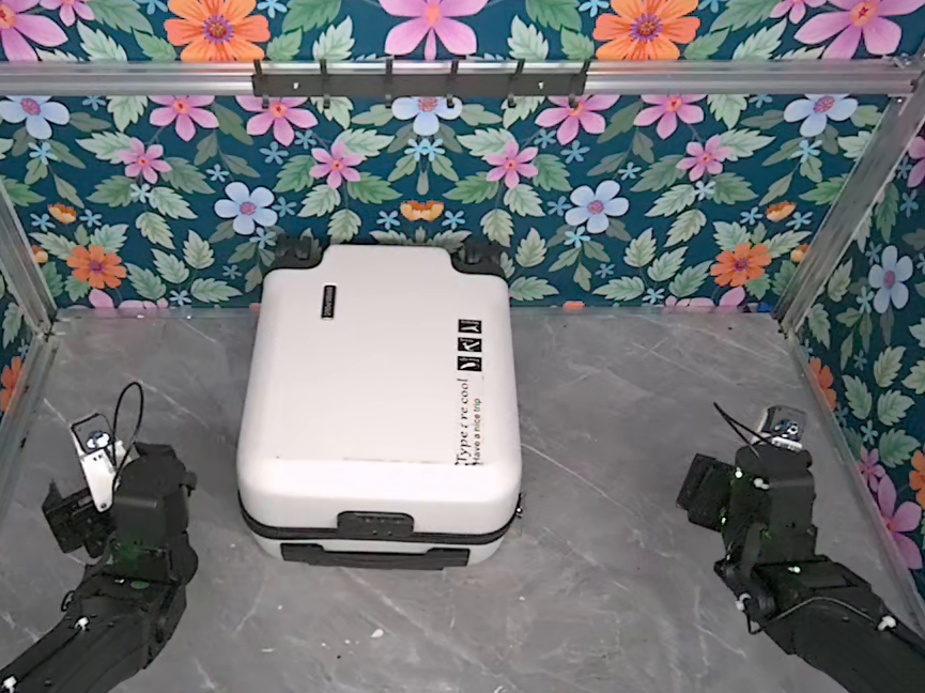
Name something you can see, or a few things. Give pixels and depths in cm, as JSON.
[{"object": "black hook rack", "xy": [322, 83], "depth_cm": 93.3}]
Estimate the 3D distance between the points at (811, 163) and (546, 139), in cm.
36.3
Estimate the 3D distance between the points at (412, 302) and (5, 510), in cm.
59.3
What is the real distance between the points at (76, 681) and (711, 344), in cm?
100.3
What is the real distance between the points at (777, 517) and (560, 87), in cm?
55.7
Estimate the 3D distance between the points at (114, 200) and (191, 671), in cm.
64.3
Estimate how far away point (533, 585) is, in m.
0.94
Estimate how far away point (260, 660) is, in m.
0.89
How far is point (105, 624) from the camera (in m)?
0.60
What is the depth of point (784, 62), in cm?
95.1
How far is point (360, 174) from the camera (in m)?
1.08
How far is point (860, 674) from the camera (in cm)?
55.2
